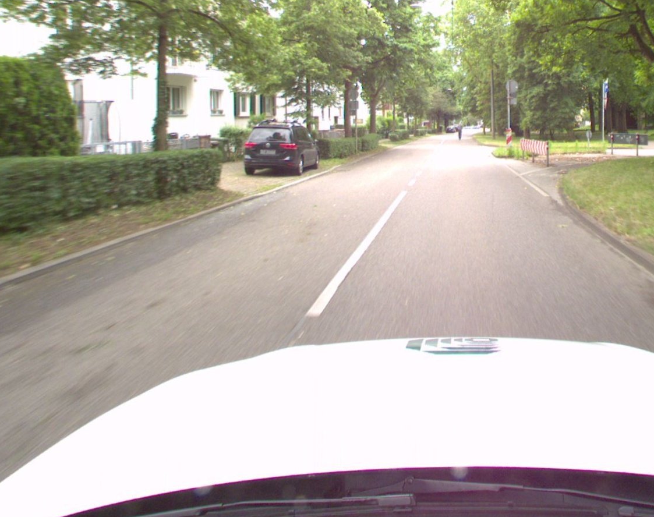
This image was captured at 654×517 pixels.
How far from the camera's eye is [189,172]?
1208cm

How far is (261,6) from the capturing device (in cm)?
1259

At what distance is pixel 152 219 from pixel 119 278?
3.27 metres

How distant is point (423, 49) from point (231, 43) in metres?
19.5

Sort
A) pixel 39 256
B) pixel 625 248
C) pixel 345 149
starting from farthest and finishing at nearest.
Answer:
pixel 345 149, pixel 39 256, pixel 625 248

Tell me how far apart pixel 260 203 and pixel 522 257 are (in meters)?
6.96

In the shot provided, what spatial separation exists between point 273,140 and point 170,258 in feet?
36.6

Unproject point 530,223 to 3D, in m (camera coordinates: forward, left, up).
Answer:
(8.42, -3.14, 0.46)

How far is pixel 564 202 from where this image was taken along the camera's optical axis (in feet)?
33.6

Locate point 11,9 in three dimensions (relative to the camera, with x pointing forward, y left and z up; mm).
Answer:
(8969, 4635, 3710)

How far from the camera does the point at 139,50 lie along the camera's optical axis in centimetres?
1349

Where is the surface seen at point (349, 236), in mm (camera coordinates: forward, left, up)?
(8040, -342, 293)

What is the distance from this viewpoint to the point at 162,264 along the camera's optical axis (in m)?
7.15

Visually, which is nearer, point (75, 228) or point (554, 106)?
point (75, 228)

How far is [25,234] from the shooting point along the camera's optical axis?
308 inches

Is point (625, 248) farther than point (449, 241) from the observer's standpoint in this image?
No

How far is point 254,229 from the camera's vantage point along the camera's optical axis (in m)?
9.03

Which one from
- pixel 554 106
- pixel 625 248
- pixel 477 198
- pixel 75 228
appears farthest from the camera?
pixel 554 106

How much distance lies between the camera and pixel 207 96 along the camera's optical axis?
1122 inches

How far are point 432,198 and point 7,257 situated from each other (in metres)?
7.27

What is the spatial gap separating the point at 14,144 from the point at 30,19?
10.8 feet

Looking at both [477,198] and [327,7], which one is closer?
[477,198]

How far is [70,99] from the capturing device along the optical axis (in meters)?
15.0
